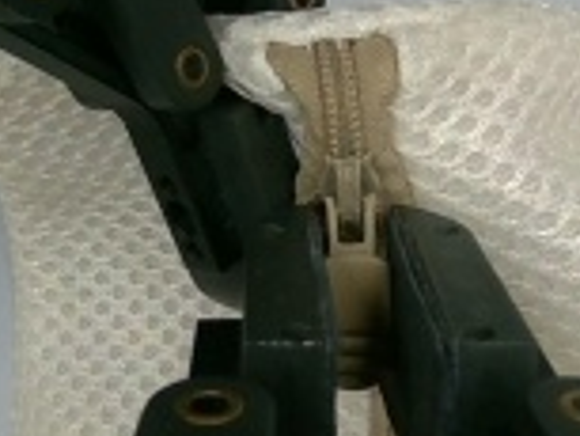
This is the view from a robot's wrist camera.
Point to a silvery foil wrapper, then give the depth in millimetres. not visible
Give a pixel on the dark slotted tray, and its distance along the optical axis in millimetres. dark slotted tray not visible
